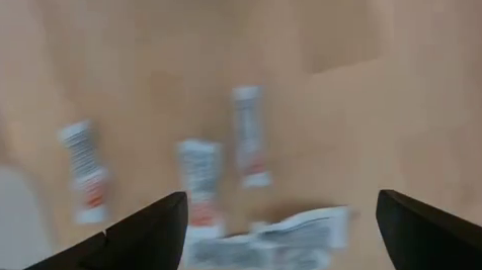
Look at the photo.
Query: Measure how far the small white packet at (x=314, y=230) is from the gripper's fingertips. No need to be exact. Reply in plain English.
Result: The fingertips are 4 inches from the small white packet at (x=314, y=230).
